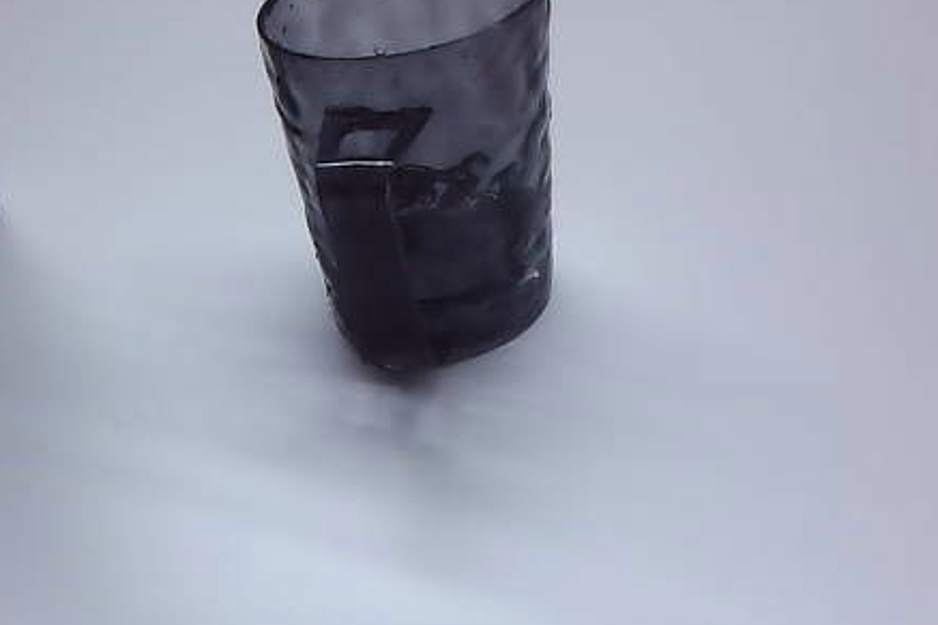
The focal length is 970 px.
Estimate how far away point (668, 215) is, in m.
0.330
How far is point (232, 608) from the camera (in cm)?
23.9
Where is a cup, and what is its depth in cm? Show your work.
Location: (411, 168)
Opposite edges: (299, 188), (549, 119)
Size in the image = √((549 - 299)² + (188 - 119)²) = 259 px
Actual size ≈ 7.1 cm
Depth = focal length × actual size / size in the image = 970 × 7.1 / 259 = 26.6 cm
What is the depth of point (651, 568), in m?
0.228
